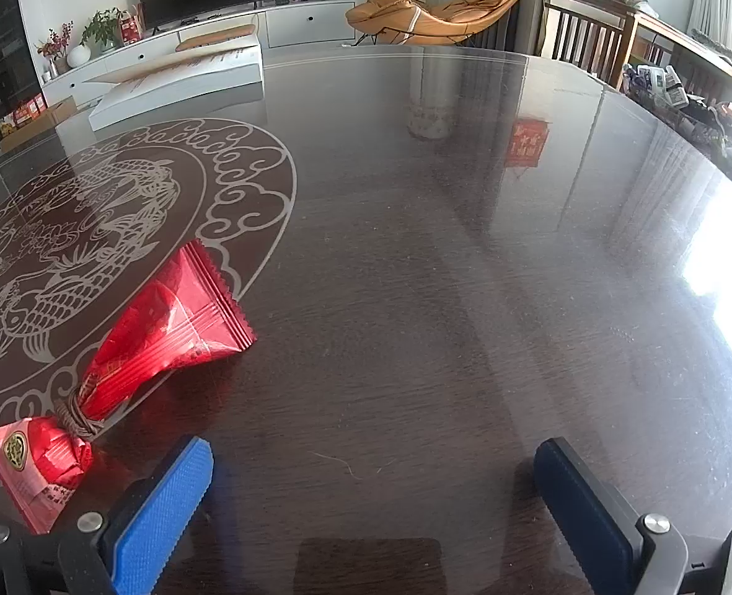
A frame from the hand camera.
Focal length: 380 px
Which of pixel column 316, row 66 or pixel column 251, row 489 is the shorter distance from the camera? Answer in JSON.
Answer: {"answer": "pixel column 251, row 489"}
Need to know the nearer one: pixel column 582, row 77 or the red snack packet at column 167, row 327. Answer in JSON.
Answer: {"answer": "red snack packet at column 167, row 327"}
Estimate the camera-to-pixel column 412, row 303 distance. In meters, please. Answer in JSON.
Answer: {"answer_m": 0.154}
